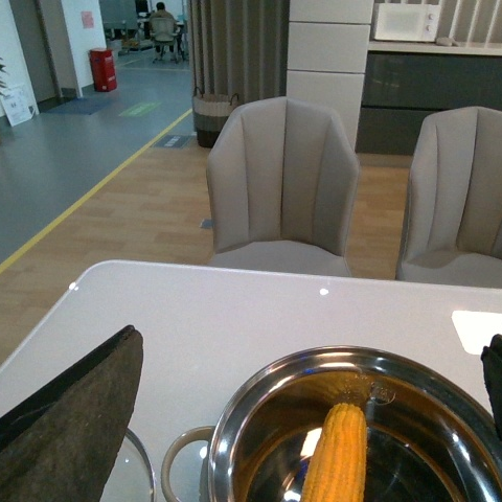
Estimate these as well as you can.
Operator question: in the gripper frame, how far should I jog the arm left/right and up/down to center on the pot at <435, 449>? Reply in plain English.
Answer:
The sideways and vertical offset from the gripper's axis to the pot at <435, 449> is 14.2 centimeters right and 27.7 centimeters down.
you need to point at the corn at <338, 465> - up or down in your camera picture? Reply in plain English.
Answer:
In the gripper's camera frame, the direction toward the corn at <338, 465> is down.
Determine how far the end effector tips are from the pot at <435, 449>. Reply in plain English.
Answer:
The pot at <435, 449> sits 35.2 centimeters from the gripper's fingertips.
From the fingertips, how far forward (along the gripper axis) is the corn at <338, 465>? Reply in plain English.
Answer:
The corn at <338, 465> lies ahead of the gripper tips, along the gripper axis, by 12.5 centimeters.
